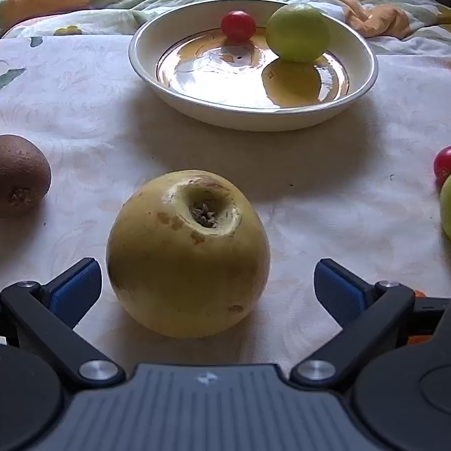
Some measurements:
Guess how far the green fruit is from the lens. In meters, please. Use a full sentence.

By my estimate, the green fruit is 0.273 meters from the camera.

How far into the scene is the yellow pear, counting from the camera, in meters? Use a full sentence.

The camera sees the yellow pear at a depth of 0.113 meters.

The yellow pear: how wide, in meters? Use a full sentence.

The true width of the yellow pear is 0.058 meters.

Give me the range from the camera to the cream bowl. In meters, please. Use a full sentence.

Relative to the camera, the cream bowl sits at a depth of 0.255 meters.

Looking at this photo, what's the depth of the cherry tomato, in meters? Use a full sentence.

Along the camera's viewing axis, the cherry tomato is 0.317 meters out.

